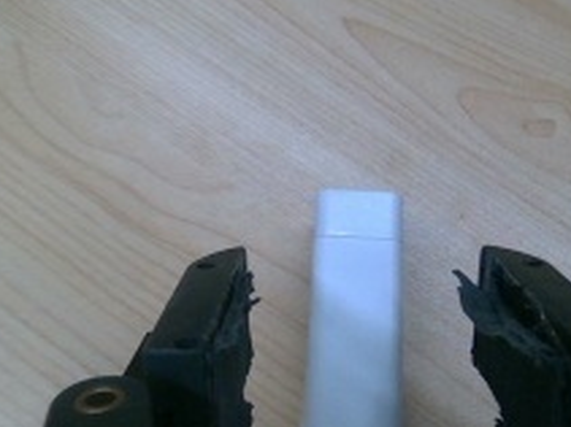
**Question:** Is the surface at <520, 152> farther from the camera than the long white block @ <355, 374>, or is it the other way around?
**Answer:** It's the surface at <520, 152>.

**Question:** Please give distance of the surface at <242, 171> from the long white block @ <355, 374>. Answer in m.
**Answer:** Approximately 0.065 metres.

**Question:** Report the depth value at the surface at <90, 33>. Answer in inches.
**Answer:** The camera is 6.9 inches from the surface at <90, 33>.

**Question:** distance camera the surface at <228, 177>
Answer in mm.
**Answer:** It's 157 millimetres away.

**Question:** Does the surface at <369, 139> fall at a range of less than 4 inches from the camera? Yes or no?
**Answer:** no

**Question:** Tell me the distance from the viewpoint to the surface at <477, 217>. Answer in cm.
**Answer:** Looks like 15.1 centimetres.

